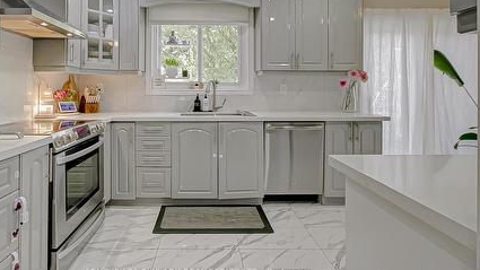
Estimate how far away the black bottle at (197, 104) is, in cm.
379.5
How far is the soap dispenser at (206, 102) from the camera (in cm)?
377.9
